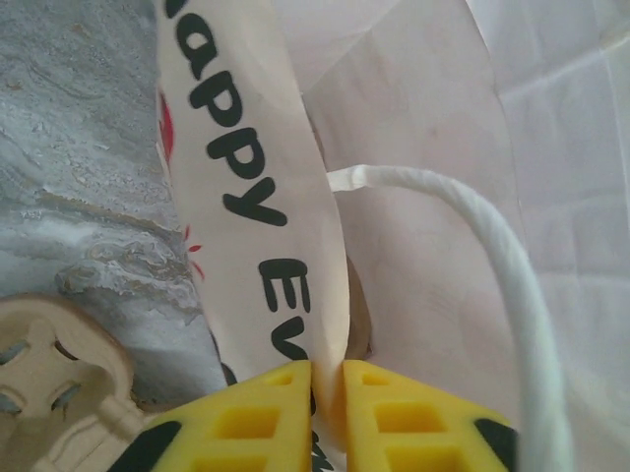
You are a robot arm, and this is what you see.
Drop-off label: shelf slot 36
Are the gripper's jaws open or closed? Closed, or nearly so
What is the distance between the camera and the spot at x=374, y=400? about 7.0 centimetres
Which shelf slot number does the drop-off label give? The label gives shelf slot 36.
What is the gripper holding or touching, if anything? The edge of a white paper bag
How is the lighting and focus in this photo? The light is soft and a bit dim, and the image is slightly soft, with the nearest white handle blurry.
